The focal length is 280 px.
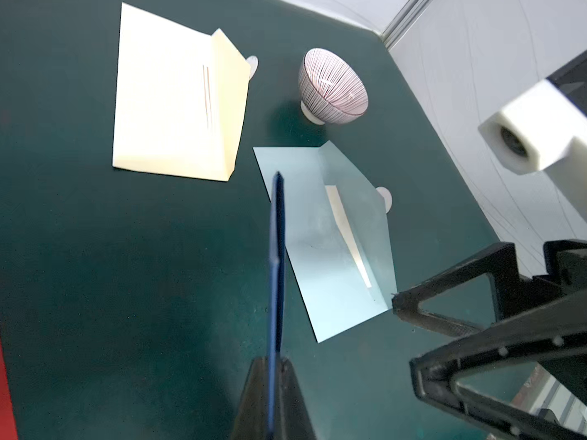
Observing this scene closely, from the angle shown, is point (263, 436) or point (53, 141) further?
point (53, 141)

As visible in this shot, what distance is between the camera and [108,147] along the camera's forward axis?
0.930 ft

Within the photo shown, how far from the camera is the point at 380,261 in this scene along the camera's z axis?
42.9 cm

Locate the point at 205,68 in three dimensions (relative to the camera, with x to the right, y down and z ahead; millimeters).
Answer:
(-129, -207, 396)

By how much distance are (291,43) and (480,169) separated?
0.494 m

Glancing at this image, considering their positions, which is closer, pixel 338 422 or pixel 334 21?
pixel 338 422

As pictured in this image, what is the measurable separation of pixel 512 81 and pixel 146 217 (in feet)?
2.438

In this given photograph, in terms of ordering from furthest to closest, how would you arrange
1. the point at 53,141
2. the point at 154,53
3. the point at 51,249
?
the point at 154,53
the point at 53,141
the point at 51,249

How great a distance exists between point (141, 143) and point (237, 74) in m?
0.200

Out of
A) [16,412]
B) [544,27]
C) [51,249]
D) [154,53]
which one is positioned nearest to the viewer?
[16,412]

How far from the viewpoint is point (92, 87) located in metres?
0.297

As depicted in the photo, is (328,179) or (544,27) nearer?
(328,179)

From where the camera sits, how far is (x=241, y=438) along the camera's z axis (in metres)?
0.063

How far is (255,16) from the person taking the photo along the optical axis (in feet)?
1.741

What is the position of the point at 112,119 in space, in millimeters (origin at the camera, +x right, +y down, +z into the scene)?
(-202, -106, 296)

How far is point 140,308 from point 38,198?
0.435ft

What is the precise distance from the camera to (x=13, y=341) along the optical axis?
0.201m

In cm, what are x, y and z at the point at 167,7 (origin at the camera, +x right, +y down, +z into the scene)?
(-19.4, -30.3, 40.8)

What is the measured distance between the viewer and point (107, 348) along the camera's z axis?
0.235m

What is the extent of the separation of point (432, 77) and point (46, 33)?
748mm

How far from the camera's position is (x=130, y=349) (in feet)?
0.800

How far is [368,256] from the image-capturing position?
1.391 feet

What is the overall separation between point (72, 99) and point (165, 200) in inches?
5.55
